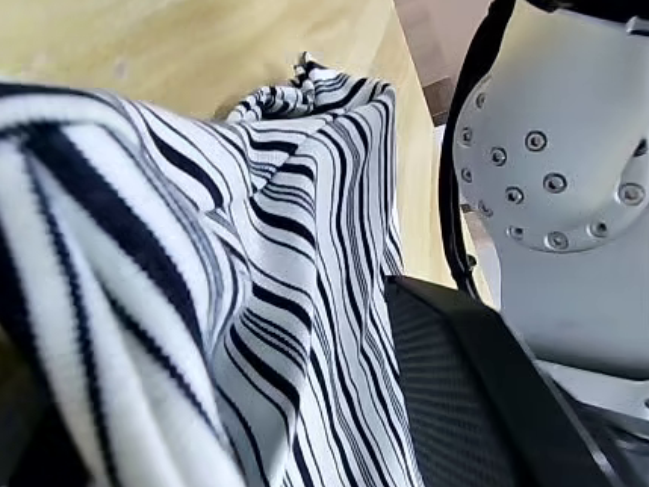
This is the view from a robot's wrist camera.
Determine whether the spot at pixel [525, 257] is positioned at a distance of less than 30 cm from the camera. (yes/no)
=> yes
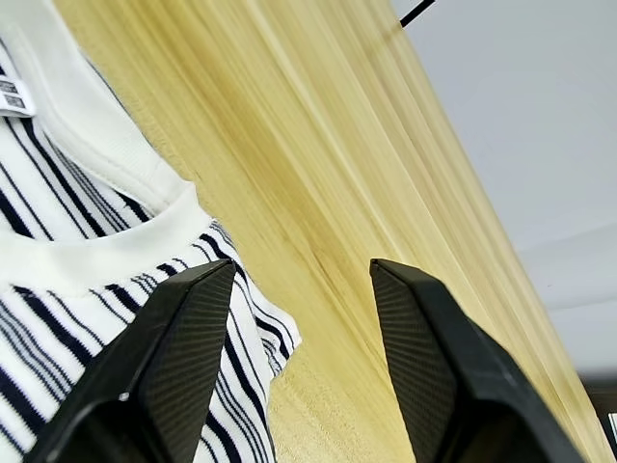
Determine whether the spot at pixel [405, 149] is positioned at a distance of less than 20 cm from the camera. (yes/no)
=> no
